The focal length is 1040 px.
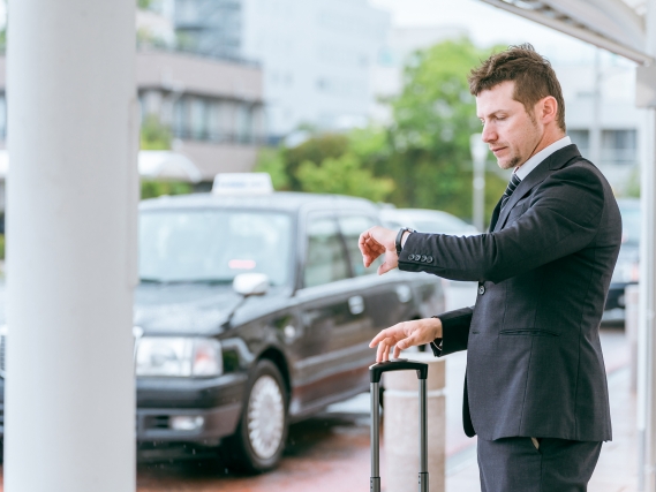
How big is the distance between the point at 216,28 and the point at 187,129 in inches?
791

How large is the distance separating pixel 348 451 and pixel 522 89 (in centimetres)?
504

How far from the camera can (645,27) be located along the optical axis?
5.57 metres

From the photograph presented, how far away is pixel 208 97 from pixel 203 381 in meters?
46.4

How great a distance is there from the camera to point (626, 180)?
51313 millimetres

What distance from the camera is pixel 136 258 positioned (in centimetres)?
233

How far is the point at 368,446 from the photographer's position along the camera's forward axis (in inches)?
296

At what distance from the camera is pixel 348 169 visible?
52.1 m

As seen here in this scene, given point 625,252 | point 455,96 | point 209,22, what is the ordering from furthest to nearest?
point 209,22
point 455,96
point 625,252

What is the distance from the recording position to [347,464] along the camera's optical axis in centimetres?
691

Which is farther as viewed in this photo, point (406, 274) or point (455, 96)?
point (455, 96)

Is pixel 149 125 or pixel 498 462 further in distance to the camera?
pixel 149 125

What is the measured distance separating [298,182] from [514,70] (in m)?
52.1

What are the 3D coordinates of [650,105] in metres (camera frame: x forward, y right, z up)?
(5.40, 1.68, 0.73)

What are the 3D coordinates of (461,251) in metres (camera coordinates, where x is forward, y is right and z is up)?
(2.50, 0.32, -0.01)

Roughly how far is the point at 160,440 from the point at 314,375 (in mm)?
1315

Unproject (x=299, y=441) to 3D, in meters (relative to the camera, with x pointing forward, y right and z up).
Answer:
(7.64, -0.21, -1.44)

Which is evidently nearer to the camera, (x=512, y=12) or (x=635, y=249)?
(x=512, y=12)

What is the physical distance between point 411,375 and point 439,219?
66.6 ft

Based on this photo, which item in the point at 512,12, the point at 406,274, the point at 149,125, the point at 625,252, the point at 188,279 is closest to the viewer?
the point at 512,12

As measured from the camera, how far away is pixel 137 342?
19.7 ft

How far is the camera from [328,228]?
25.0ft

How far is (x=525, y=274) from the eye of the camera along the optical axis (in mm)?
2621
